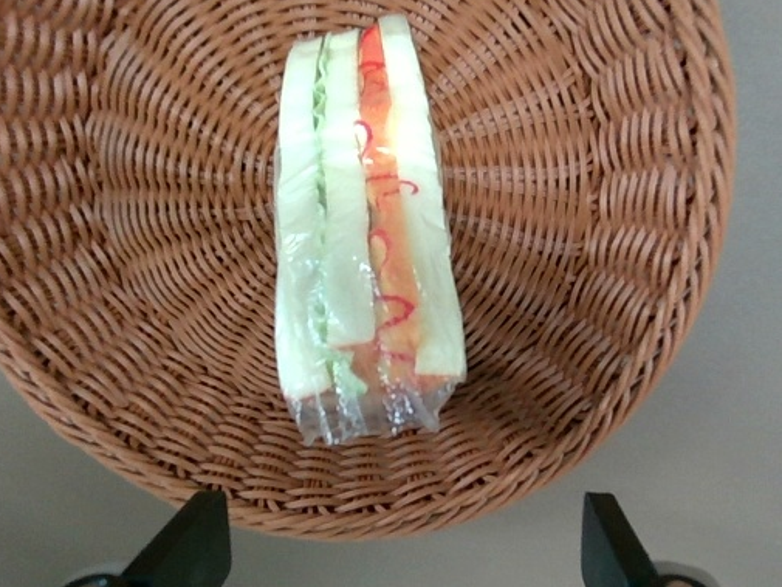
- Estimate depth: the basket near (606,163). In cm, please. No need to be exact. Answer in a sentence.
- The range from the camera to the basket near (606,163) is 25 centimeters.
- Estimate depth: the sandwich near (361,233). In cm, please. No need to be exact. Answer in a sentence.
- The range from the camera to the sandwich near (361,233) is 17 centimeters.
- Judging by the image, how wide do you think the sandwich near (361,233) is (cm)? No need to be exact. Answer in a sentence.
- To fit around the sandwich near (361,233), the fingers should spread 5 centimeters.
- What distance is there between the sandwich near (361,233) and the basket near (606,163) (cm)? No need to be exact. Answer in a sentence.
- Taking depth into account, the sandwich near (361,233) and the basket near (606,163) are 12 centimeters apart.
